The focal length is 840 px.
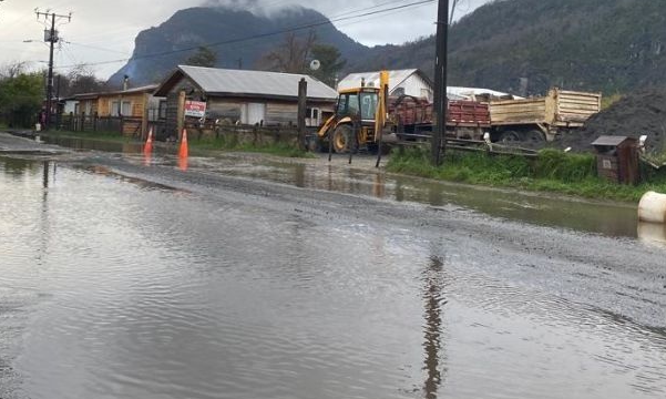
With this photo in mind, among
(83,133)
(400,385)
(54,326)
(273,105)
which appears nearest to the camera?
(400,385)

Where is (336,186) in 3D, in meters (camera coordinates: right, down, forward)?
(0.07, -0.29, 19.00)

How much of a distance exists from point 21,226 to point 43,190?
497 centimetres

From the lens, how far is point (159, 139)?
167 ft

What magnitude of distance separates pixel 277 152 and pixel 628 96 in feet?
45.6

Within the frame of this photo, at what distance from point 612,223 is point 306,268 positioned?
725cm

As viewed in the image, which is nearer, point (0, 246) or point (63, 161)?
point (0, 246)

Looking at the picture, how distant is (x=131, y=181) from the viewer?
59.5 ft

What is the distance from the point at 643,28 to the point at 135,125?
48.0 m

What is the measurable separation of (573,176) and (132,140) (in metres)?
35.1

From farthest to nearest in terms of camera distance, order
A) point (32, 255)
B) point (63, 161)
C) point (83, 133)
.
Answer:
point (83, 133)
point (63, 161)
point (32, 255)

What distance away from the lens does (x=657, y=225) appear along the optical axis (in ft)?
45.9

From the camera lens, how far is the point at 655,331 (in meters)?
6.66

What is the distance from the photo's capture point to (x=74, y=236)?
33.0ft

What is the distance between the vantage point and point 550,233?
12139mm

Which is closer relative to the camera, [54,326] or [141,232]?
[54,326]

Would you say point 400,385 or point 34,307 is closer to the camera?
point 400,385

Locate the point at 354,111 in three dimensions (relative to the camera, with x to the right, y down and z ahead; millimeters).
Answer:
(855, -3636, 34685)

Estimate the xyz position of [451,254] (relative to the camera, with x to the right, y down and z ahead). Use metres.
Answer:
(1.37, 0.64, 9.85)

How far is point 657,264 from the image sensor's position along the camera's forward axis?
9777 mm

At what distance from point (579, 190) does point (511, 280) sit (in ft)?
37.6

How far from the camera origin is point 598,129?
27.1 metres

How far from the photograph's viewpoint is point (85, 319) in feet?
20.6
